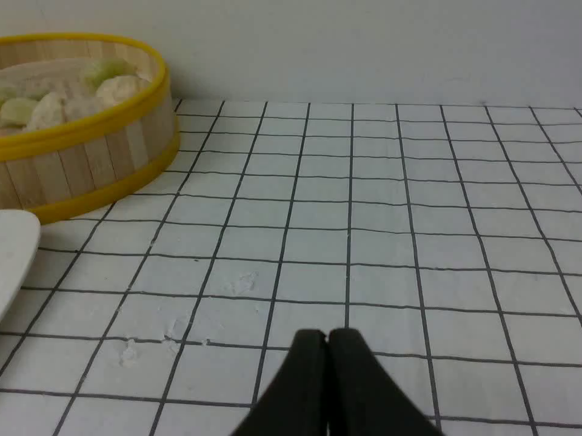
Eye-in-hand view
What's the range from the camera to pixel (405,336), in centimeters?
It's about 32.4 cm away.
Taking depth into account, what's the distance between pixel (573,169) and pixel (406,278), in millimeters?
I'd say 223 mm.
